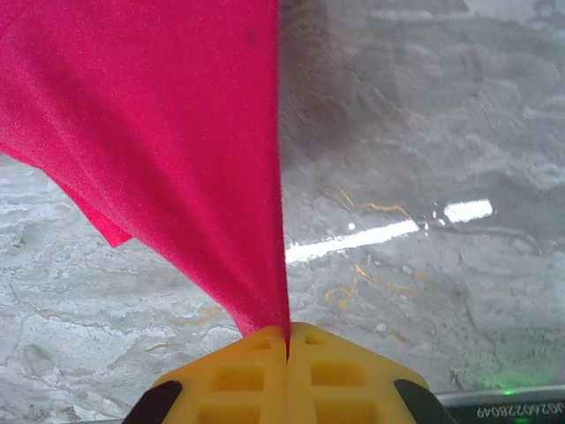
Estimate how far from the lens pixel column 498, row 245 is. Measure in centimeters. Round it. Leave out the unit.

17

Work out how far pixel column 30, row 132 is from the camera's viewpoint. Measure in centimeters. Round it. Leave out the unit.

20

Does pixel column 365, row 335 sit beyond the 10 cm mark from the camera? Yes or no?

yes

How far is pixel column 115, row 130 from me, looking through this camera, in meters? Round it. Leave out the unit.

0.18

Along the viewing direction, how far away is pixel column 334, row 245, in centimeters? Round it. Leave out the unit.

19

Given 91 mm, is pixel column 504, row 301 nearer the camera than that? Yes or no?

no

